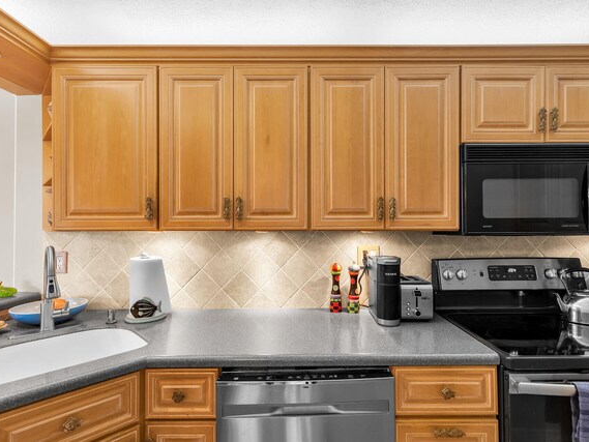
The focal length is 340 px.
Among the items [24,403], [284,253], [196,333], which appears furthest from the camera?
[284,253]

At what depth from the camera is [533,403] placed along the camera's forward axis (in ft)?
3.93

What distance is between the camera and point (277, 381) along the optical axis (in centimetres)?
126

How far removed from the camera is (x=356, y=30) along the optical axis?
5.92ft

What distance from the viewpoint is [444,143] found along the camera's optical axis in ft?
5.40

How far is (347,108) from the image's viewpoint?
5.45 ft

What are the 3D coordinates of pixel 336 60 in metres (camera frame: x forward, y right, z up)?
(1.66, 0.21, 0.78)

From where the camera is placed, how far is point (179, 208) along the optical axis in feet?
5.50

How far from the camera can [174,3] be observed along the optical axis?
5.24 feet

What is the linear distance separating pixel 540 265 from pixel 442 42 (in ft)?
4.49

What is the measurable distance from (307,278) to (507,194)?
3.64 feet

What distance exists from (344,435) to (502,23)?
6.76ft

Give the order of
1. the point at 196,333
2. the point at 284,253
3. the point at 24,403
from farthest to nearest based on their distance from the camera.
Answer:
the point at 284,253 > the point at 196,333 > the point at 24,403

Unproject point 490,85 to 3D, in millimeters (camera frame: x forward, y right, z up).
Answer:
(1642, 955, 661)

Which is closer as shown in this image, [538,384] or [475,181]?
[538,384]

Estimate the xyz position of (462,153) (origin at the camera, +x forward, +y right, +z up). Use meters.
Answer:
(1.64, 0.81, 0.33)

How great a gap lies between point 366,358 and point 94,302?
157cm

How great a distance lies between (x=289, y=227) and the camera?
168 cm

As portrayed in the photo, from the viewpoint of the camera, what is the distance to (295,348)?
135 cm

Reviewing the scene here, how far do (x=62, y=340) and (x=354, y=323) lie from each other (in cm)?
136

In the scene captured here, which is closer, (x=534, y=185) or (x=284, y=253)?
(x=534, y=185)

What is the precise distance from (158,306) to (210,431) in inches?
27.9
